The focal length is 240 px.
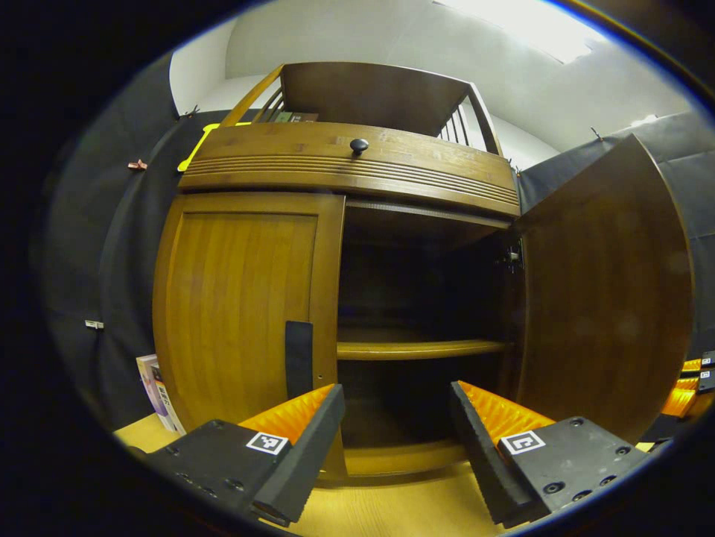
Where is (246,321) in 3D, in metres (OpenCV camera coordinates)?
(-0.141, 0.074, 0.270)

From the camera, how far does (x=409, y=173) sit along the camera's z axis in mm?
319

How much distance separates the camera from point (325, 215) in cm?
30.0

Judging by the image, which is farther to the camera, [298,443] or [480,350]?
[480,350]

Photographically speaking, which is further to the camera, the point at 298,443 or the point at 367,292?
the point at 367,292

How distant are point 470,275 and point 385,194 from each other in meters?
0.284

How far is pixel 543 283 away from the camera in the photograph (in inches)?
9.93

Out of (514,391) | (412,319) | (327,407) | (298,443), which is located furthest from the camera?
(412,319)

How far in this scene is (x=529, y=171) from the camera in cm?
98.1

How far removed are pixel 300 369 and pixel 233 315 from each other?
0.117m

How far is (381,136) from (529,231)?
0.958 ft

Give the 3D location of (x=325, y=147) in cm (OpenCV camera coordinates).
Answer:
(-5.5, -20.6, 31.7)

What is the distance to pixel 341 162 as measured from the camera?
0.313 meters

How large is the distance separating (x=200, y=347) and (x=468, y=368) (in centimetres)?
48.6

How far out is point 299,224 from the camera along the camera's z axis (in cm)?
29.7

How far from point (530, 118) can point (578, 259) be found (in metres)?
2.132

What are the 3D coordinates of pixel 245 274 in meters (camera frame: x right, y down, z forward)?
(-0.144, 0.007, 0.281)

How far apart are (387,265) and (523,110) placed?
6.592 ft

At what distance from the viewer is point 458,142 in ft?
1.922

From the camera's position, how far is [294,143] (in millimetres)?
314

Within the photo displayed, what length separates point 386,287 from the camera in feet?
2.039

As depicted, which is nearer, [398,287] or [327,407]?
[327,407]

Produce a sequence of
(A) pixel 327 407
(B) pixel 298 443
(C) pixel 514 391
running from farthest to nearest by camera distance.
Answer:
(C) pixel 514 391
(A) pixel 327 407
(B) pixel 298 443
